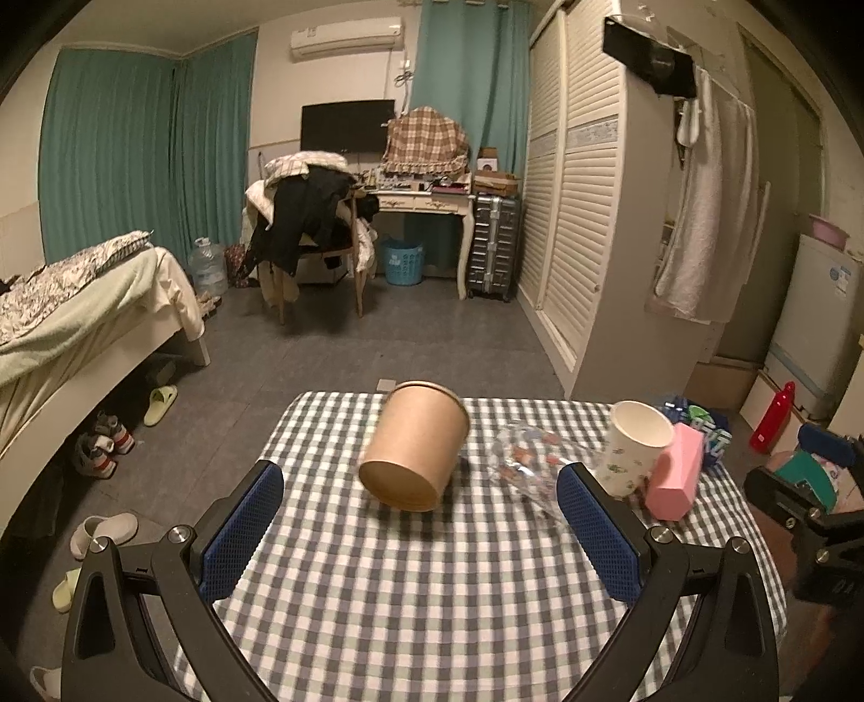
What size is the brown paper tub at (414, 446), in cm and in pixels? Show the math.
Physical size ≈ 12.0 cm
Edge pixels: (390, 506), (439, 385)
Apparent size = √((439 - 390)² + (506 - 385)²) = 131 px
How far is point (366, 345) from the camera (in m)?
1.635
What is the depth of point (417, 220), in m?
2.373
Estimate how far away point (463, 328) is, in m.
1.863
